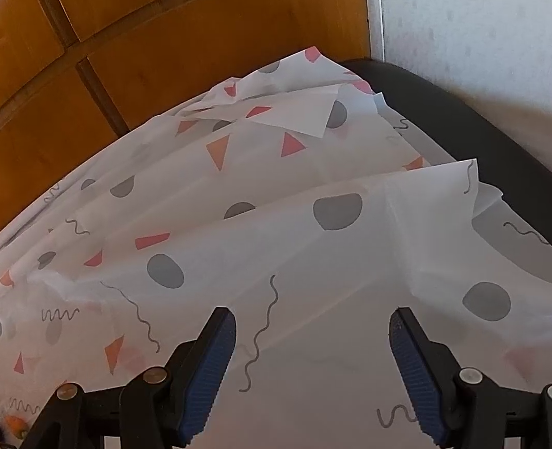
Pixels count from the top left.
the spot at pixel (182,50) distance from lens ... 33.1 cm.
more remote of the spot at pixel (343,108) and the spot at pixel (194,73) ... The spot at pixel (194,73).
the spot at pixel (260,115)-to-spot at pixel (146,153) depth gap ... 6.0 cm.
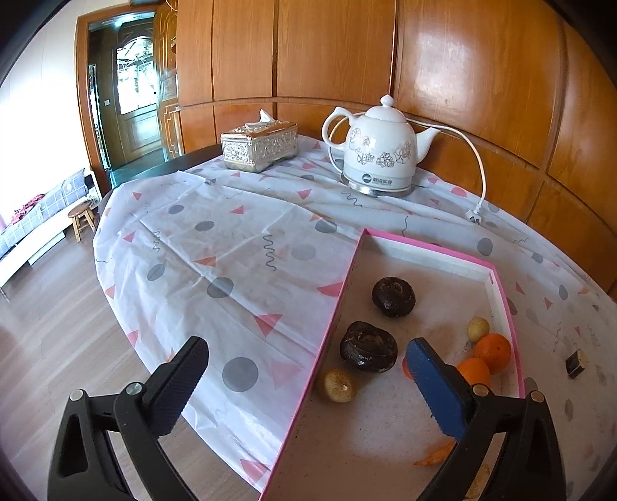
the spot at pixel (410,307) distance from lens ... 20.1 cm.
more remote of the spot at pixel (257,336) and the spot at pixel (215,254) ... The spot at pixel (215,254).
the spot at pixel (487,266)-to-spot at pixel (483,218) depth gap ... 15.5 cm.
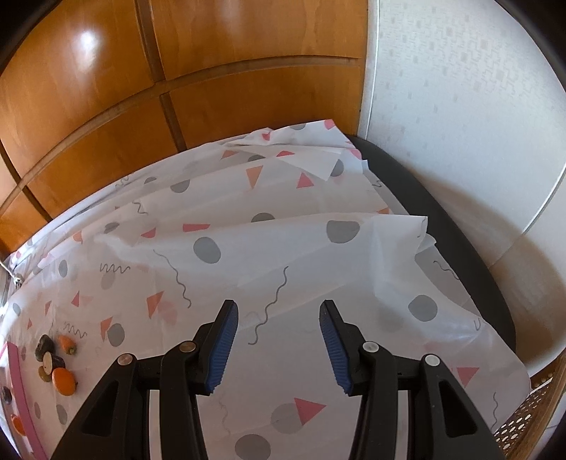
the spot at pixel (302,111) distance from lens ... 35.8 cm.
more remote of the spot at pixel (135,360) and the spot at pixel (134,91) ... The spot at pixel (134,91).
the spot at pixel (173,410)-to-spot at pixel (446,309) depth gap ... 10.6 cm.
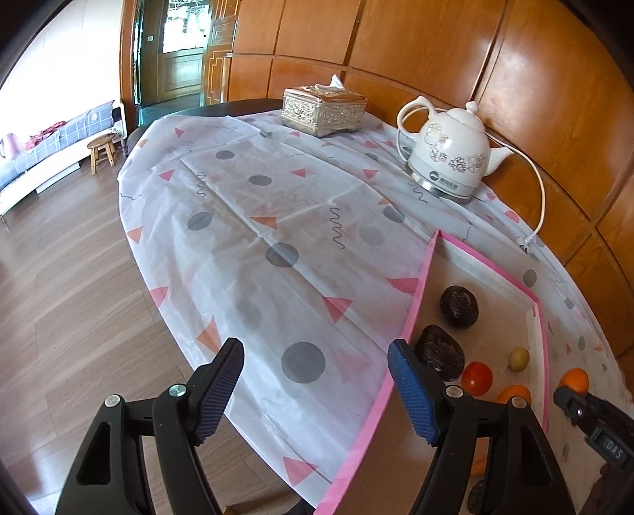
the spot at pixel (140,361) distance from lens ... 54.5 cm.
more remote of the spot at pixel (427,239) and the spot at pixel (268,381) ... The spot at pixel (427,239).
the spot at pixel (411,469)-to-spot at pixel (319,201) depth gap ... 16.7 cm.
